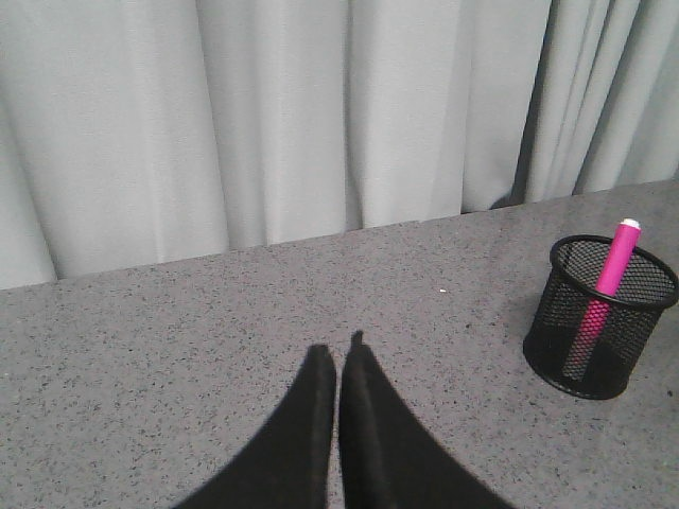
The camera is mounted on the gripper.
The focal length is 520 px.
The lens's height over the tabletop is 31 centimeters.
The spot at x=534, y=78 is 15 centimeters above the tabletop.
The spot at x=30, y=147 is 12 centimeters above the tabletop.
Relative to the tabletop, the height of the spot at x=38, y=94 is 16 centimeters.
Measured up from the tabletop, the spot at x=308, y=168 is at 8 centimeters.
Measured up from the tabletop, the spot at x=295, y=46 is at 20 centimeters.
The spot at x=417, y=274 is 0 centimeters above the tabletop.
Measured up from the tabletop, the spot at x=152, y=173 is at 10 centimeters.
